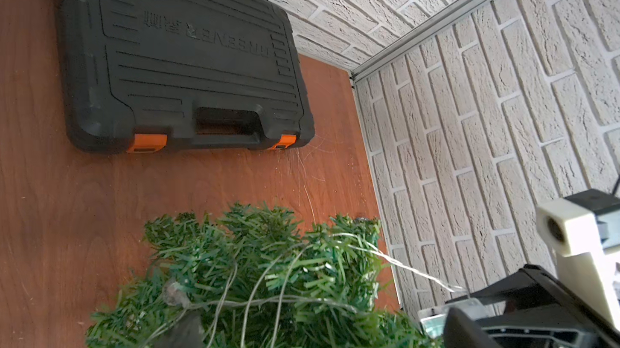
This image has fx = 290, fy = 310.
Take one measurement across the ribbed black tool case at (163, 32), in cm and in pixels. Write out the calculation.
Physical span ≈ 36.0 cm
Edge pixels: (58, 35), (290, 30)
Span in pixels = √((290 - 58)² + (35 - 30)²) = 232 px
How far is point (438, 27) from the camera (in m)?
0.725
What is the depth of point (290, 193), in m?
0.568
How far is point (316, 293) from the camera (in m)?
0.158
